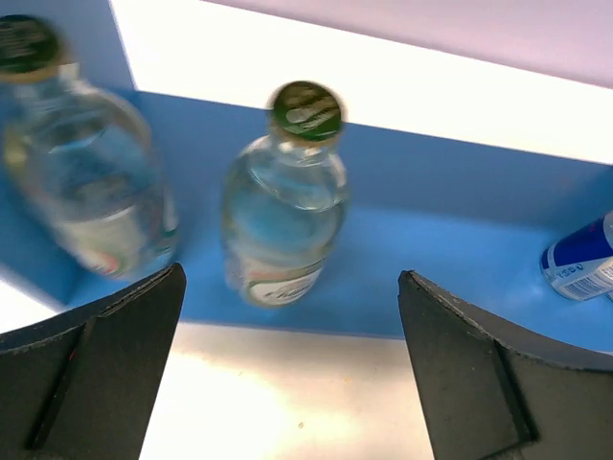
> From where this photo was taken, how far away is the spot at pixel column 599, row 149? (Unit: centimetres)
41.6 cm
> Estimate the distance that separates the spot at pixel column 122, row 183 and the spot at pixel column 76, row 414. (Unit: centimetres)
11.2 cm
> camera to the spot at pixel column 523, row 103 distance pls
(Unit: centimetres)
42.8 cm
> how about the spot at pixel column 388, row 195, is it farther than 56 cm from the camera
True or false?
false
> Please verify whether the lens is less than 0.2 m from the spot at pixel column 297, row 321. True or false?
false
